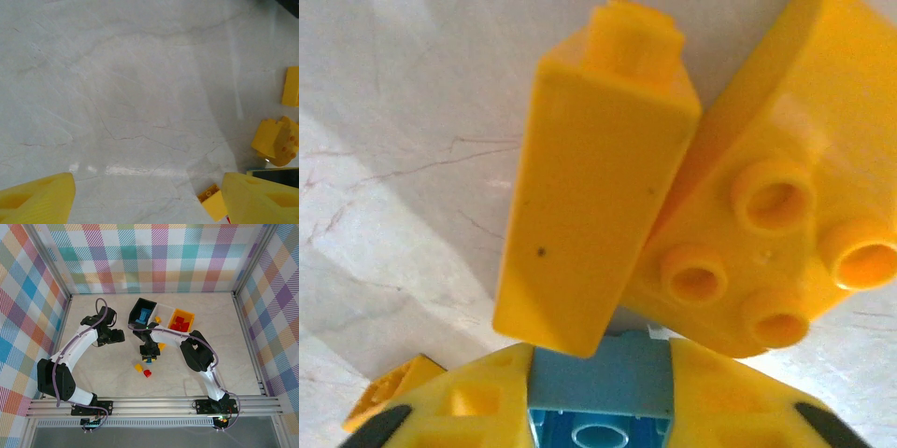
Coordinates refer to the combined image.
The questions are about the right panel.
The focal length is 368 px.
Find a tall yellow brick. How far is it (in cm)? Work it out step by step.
Position in the image: (593, 187)
Endpoints: (521, 153), (663, 200)
Span in pixels = √((663 − 521)² + (200 − 153)²) = 150 px
Physical span ≈ 1.5 cm
Distance = focal length × physical span ÷ span in pixels = 368 × 1.5 ÷ 150 = 3.7 cm
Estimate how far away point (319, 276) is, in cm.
9.8
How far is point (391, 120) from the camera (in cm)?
7.0
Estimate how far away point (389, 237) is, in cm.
8.7
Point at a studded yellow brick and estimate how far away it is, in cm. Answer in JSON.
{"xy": [766, 233], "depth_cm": 4.9}
